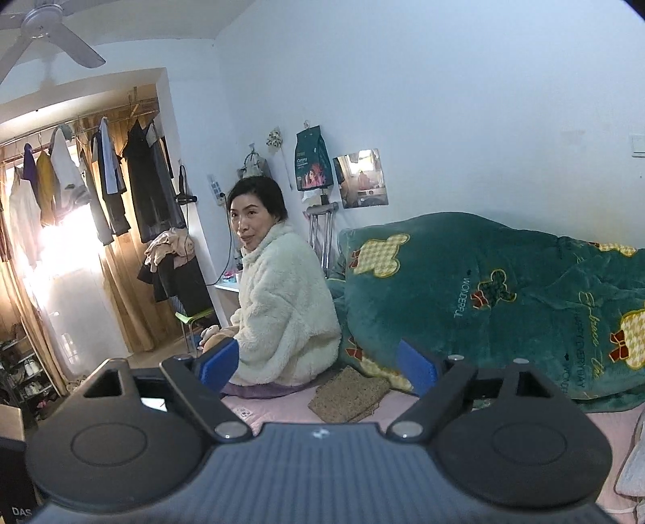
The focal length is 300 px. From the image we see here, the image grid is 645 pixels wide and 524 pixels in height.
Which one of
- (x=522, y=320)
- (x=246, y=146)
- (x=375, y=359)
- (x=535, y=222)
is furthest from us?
(x=246, y=146)

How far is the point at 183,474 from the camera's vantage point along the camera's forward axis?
0.133 feet

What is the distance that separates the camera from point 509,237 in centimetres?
94.9

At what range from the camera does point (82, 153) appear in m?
1.904

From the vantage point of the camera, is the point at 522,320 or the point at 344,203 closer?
the point at 522,320

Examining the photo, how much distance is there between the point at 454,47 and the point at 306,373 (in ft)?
4.918

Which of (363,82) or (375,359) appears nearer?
(375,359)

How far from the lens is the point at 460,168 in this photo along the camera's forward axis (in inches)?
46.41

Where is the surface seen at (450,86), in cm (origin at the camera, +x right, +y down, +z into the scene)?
(58.7, -81.9, 106.0)

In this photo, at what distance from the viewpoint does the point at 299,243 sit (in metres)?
0.995

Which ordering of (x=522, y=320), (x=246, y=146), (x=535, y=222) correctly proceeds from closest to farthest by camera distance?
1. (x=522, y=320)
2. (x=535, y=222)
3. (x=246, y=146)

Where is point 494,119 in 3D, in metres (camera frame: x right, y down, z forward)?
(0.740, -0.638, 0.990)

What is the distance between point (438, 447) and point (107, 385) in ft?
0.298

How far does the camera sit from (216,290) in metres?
2.084

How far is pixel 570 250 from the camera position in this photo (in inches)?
31.06

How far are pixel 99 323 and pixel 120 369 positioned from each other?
3.294 m

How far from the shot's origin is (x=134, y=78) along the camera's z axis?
1577mm

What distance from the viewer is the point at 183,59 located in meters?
1.709

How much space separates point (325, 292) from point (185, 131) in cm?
166.6

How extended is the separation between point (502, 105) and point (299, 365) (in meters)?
1.304

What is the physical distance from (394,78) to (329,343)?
125.3 cm

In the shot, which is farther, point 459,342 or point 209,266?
point 209,266

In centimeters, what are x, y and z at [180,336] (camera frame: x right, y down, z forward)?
(-146.9, 70.0, 290.4)
